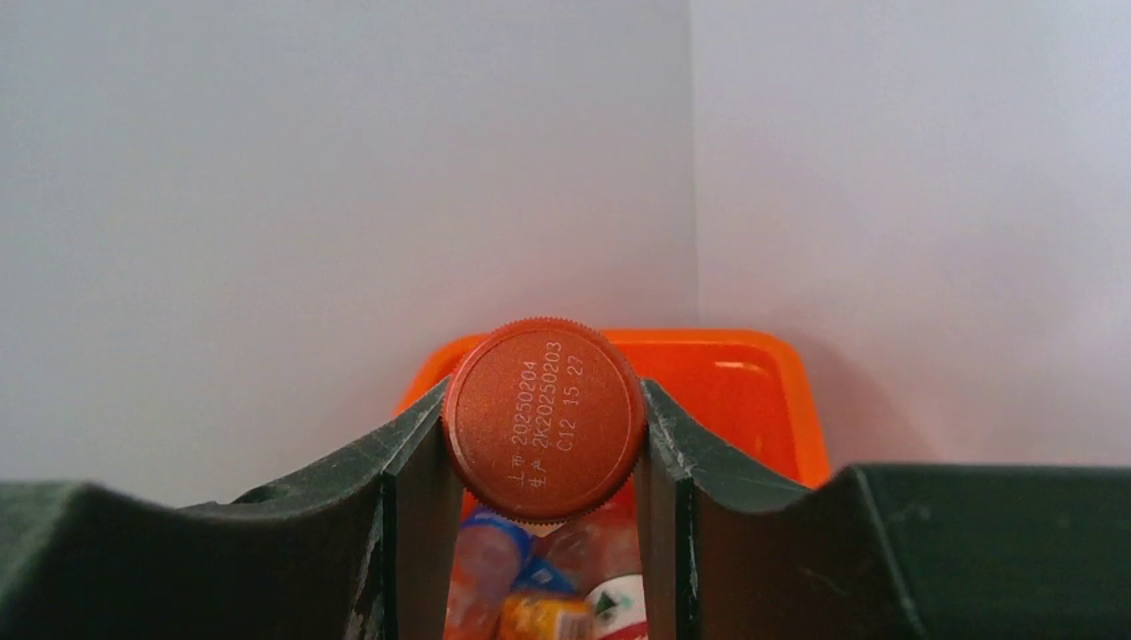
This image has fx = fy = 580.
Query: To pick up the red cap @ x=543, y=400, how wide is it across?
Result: 0.038 m
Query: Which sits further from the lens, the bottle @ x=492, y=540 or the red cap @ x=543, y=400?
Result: the bottle
